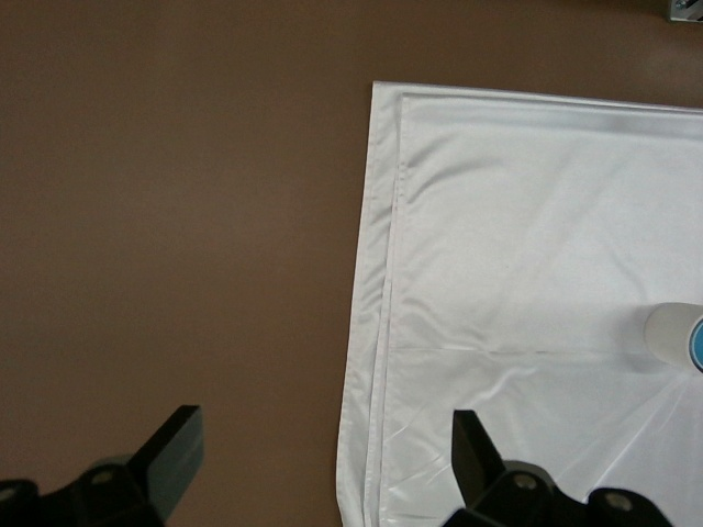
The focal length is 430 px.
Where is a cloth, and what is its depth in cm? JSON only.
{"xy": [531, 222], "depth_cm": 59.9}
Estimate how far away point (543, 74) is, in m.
0.59
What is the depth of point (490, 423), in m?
0.61
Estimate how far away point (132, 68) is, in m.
0.59
